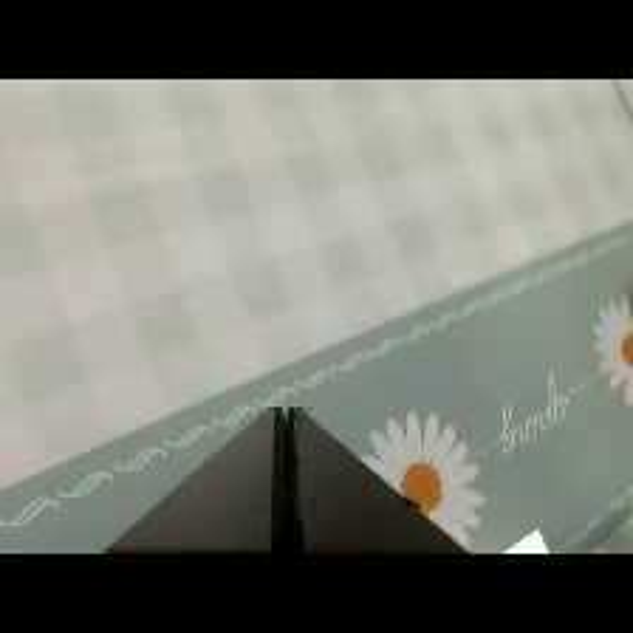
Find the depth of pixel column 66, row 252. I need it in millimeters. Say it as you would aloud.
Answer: Four hundred thirteen millimetres
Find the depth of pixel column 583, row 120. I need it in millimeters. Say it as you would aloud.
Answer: Seven hundred seven millimetres
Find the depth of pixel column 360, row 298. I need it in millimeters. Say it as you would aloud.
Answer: Five hundred seventeen millimetres
